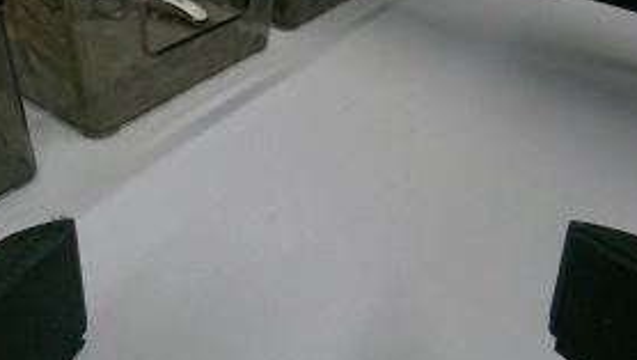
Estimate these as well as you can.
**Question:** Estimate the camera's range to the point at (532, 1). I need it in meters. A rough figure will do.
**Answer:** I'd estimate 0.49 meters.

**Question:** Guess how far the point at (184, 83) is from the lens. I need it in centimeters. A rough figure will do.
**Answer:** It's about 27 centimeters away.

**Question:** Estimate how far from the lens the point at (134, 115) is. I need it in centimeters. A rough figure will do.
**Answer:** The point at (134, 115) sits about 25 centimeters away.

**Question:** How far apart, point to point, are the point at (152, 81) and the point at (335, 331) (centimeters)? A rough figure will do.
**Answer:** Close to 15 centimeters.

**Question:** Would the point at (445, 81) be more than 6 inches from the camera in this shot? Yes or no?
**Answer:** Yes

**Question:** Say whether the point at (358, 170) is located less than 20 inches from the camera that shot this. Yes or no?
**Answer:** Yes

